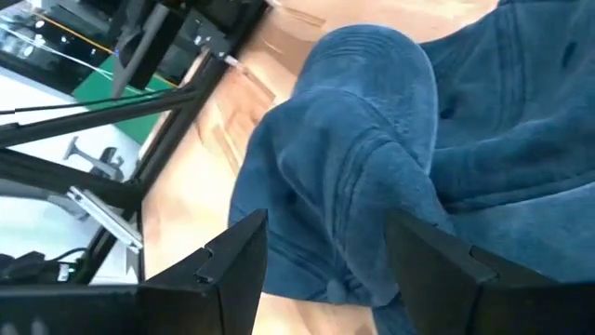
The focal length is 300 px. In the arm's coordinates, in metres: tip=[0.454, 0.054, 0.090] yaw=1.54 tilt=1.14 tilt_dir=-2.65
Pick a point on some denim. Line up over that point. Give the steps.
Denim: at (490, 176)
Going straight down, the gripper lands at: (377, 235)
Offset right in the image ≈ 0.042 m
Offset up in the image ≈ 0.020 m
Image right, in the arm's axes = (cos(yaw), sin(yaw)) = (cos(1.54), sin(1.54)) = (0.031, 1.000)
Image up, in the arm's axes = (-sin(yaw), cos(yaw)) = (-1.000, 0.031)
Move = offset right * image right + offset up * image up = 0.042 * (0.031, 1.000) + 0.020 * (-1.000, 0.031) = (-0.019, 0.043) m
Target = tip + move = (0.454, 0.054) + (-0.019, 0.043) = (0.435, 0.097) m
Length of the move = sqrt((-0.019)^2 + 0.043^2) = 0.047 m
Already lined up (within 0.02 m)? 0.047 >= 0.02, so no
